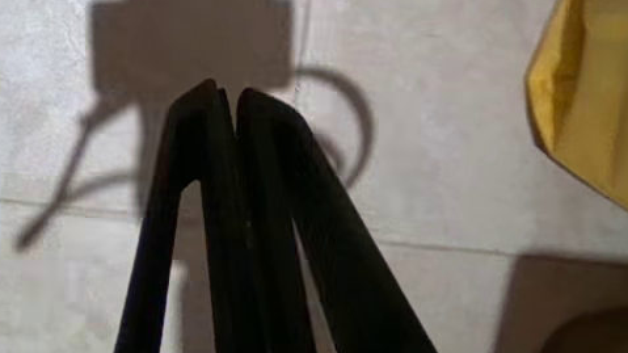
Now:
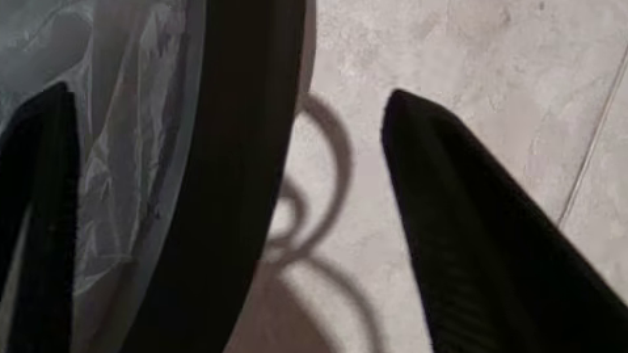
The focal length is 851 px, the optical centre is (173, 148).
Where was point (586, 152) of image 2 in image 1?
out of view
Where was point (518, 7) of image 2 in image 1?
out of view
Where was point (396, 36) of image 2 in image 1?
out of view
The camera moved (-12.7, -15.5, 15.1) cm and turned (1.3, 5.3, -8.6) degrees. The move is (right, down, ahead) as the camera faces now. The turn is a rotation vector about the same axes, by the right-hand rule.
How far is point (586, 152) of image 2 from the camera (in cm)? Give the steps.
Same point in image 1: out of view, so can't triangulate
Depth: about 41.1 cm
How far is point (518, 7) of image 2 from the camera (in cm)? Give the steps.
Same point in image 1: out of view, so can't triangulate
Depth: about 39.1 cm
